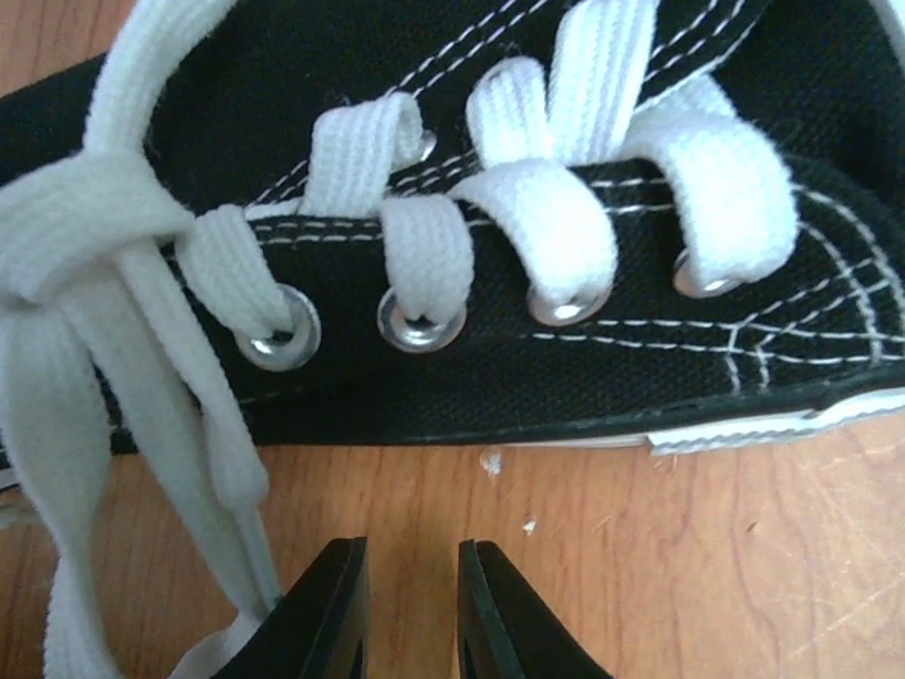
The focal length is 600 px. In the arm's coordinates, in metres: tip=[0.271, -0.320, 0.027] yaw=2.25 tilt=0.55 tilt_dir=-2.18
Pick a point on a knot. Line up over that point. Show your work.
Knot: at (84, 205)
Spot straight below the gripper: (428, 554)
Error right in the picture ≈ -0.023 m
Error up in the picture ≈ 0.044 m
Picture right, in the arm's axes = (cos(yaw), sin(yaw)) = (cos(2.25), sin(2.25)) = (-0.628, 0.778)
Picture up, in the arm's axes = (-sin(yaw), cos(yaw)) = (-0.778, -0.628)
Move = error right × picture right + error up × picture up = -0.023 × (-0.628, 0.778) + 0.044 × (-0.778, -0.628) = (-0.020, -0.046) m
New position = tip + move = (0.271, -0.320) + (-0.020, -0.046) = (0.251, -0.366) m
Length of the move = √((-0.020)² + (-0.046)²) = 0.050 m
Lined up already (within 0.02 m)? 0.050 ≥ 0.02, so no
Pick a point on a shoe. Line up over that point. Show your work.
Shoe: at (557, 216)
Spot straight below the gripper: (428, 554)
Error right in the picture ≈ 0.020 m
Error up in the picture ≈ 0.046 m
Picture right, in the arm's axes = (cos(yaw), sin(yaw)) = (cos(2.25), sin(2.25)) = (-0.628, 0.778)
Picture up, in the arm's axes = (-sin(yaw), cos(yaw)) = (-0.778, -0.628)
Move = error right × picture right + error up × picture up = 0.020 × (-0.628, 0.778) + 0.046 × (-0.778, -0.628) = (-0.048, -0.013) m
New position = tip + move = (0.271, -0.320) + (-0.048, -0.013) = (0.223, -0.333) m
Length of the move = √((-0.048)² + (-0.013)²) = 0.050 m
Lined up already (within 0.02 m)? 0.050 ≥ 0.02, so no
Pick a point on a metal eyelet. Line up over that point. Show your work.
Metal eyelet: at (410, 335)
Spot straight below the gripper: (428, 554)
Error right in the picture ≈ 0.005 m, ignoring height (the point only appears left of the landing spot because of the viewpoint)
Error up in the picture ≈ 0.035 m
Picture right, in the arm's axes = (cos(yaw), sin(yaw)) = (cos(2.25), sin(2.25)) = (-0.628, 0.778)
Picture up, in the arm's axes = (-sin(yaw), cos(yaw)) = (-0.778, -0.628)
Move = error right × picture right + error up × picture up = 0.005 × (-0.628, 0.778) + 0.035 × (-0.778, -0.628) = (-0.030, -0.018) m
New position = tip + move = (0.271, -0.320) + (-0.030, -0.018) = (0.241, -0.338) m
Length of the move = √((-0.030)² + (-0.018)²) = 0.035 m
Lined up already (within 0.02 m)? 0.035 ≥ 0.02, so no
